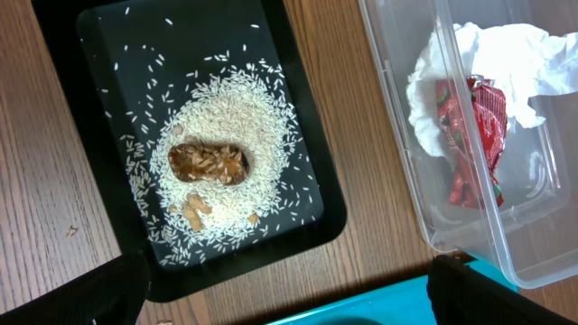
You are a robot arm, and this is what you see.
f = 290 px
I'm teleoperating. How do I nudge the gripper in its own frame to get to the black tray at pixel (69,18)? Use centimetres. Using the gripper's own axes, the move from the fingertips to the black tray at pixel (69,18) is 18.9 cm to the left, 7.4 cm up and 20.7 cm forward.
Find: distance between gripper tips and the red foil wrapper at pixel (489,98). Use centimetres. Around 26.1 cm to the red foil wrapper at pixel (489,98).
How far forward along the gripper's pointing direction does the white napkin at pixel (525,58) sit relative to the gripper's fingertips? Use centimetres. 24.4 cm forward.
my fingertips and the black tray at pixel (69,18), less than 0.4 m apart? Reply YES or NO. YES
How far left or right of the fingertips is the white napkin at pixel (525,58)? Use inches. Just about 9.5 in to the right.
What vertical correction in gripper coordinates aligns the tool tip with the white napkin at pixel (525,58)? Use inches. For the arm to point straight at the white napkin at pixel (525,58), its up/down shift in the gripper frame is 1.5 in up.
